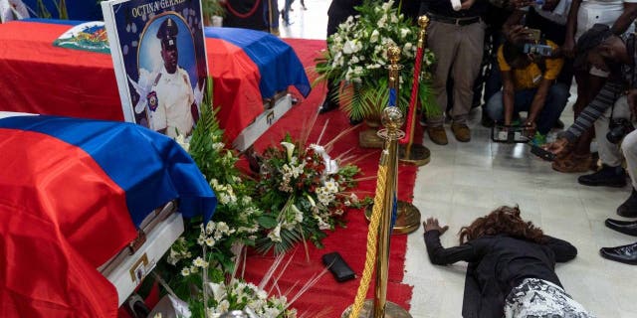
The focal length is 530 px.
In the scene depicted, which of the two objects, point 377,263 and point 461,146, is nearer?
point 377,263

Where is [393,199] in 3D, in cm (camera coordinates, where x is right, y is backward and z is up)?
(34, -238, -18)

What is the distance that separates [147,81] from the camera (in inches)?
92.8

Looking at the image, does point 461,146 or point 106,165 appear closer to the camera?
point 106,165

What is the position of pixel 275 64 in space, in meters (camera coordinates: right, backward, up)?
(-0.31, -3.80, 0.68)

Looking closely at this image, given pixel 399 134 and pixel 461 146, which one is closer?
pixel 399 134

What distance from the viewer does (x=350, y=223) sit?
351cm

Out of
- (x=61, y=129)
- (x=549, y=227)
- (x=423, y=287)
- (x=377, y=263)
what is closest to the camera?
(x=61, y=129)

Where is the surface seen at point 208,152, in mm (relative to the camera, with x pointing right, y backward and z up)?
(-534, -2564, 31)

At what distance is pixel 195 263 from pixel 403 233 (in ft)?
5.27

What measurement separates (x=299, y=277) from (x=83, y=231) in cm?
150

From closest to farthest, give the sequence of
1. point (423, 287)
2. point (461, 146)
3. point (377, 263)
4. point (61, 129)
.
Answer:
point (61, 129), point (377, 263), point (423, 287), point (461, 146)

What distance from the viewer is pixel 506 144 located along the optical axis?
4.78m

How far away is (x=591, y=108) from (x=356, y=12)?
7.53 feet

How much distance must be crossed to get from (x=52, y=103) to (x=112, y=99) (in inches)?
20.7

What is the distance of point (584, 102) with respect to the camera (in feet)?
13.6

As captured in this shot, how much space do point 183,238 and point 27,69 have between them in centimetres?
198

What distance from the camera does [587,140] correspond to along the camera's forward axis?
418cm

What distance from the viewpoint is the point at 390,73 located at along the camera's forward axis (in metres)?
2.92

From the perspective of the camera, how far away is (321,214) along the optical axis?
11.2 feet

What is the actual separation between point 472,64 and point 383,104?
3.40ft

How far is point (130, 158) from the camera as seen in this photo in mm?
1971

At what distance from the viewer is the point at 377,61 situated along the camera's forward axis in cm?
415
